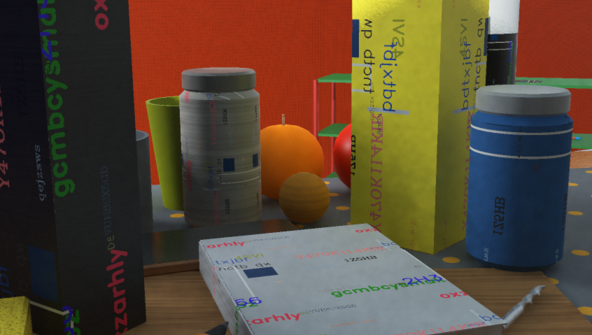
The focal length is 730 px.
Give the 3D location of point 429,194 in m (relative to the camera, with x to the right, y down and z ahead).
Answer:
(0.096, 0.020, 0.522)

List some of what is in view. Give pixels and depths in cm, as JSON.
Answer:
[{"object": "jar", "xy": [220, 146], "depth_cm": 56.5}, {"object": "ball", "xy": [304, 197], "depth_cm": 58.7}]

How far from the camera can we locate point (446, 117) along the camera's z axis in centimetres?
51.6

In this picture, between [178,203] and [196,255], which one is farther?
[178,203]

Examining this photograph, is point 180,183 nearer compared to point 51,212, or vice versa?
point 51,212

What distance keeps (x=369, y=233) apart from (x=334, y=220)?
0.118 metres

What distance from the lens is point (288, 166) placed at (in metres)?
0.649

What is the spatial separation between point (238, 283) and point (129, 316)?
0.205 feet

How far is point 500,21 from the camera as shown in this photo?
58.0cm

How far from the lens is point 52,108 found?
34.6cm

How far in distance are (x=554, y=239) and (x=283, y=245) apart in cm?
18.0

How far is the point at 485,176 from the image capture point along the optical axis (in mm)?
483

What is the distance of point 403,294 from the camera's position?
0.396 metres

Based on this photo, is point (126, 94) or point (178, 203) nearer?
point (126, 94)

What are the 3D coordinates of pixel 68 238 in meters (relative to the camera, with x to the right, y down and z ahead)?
(-0.113, 0.035, 0.363)

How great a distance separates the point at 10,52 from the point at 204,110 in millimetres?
220

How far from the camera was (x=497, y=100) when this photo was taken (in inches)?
18.51

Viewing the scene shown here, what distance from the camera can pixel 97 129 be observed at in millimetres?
370
